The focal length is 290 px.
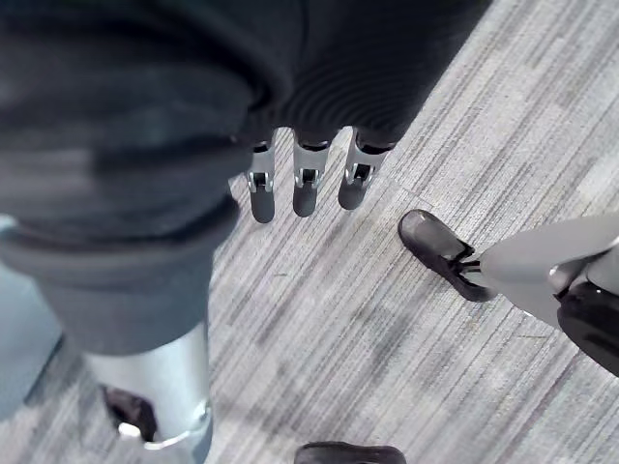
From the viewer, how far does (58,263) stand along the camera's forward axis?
0.070 m

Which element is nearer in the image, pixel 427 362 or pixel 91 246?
pixel 91 246

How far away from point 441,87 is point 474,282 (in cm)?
34.7

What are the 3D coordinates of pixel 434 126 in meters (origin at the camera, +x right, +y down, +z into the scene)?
(0.239, -0.208, 0.518)

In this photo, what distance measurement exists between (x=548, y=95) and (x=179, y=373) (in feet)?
2.228

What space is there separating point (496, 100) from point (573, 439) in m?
0.604

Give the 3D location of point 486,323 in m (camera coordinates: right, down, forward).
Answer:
(0.321, 0.139, 0.500)

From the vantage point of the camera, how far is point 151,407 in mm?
125

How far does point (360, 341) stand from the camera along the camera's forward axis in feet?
1.713

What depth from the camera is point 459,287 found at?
19.53 inches

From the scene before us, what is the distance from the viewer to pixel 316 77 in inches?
2.12

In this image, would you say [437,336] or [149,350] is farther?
[437,336]

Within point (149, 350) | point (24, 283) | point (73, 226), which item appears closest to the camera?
point (73, 226)

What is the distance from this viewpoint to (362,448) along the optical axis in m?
0.513

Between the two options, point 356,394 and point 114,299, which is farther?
point 356,394

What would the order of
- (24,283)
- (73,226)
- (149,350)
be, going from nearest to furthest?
(73,226)
(149,350)
(24,283)

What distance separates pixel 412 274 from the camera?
0.515 metres

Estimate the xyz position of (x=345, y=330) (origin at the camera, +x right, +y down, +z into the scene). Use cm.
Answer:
(8.1, 15.8, 52.6)

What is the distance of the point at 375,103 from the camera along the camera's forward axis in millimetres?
62

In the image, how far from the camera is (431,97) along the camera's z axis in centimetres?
51.9

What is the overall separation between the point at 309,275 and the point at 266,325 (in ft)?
0.406

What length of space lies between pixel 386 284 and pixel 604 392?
41.1 cm

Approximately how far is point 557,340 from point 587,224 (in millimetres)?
371
